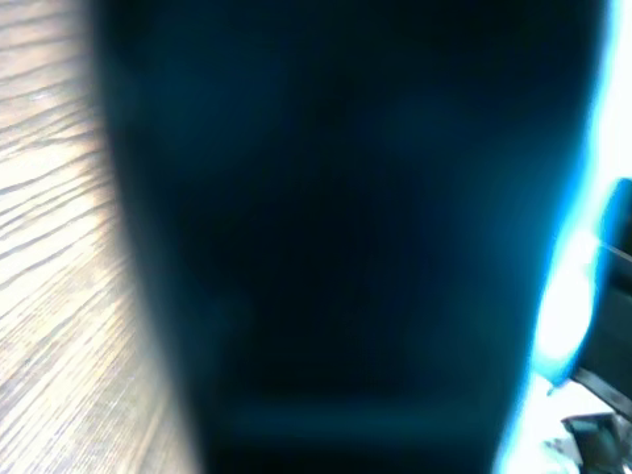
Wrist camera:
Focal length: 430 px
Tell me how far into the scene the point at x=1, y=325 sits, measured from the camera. approx. 164 mm
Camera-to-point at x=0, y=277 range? approx. 164 mm
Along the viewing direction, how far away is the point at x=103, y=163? approx. 226 mm
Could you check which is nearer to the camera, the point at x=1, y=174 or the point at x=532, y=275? the point at x=1, y=174
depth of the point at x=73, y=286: approx. 201 mm
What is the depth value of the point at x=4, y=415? approx. 164 mm
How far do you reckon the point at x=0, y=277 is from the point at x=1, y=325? approx. 18 mm
